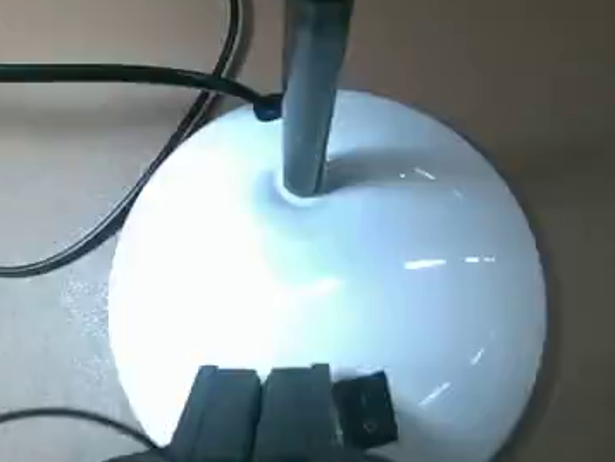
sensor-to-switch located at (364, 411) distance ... 18.4 cm
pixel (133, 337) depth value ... 21.0 cm
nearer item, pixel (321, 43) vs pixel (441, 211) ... pixel (321, 43)
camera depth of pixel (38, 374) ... 21.6 cm
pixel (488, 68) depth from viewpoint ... 24.2 cm
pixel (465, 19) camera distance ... 24.6 cm
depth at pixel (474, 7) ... 24.7 cm
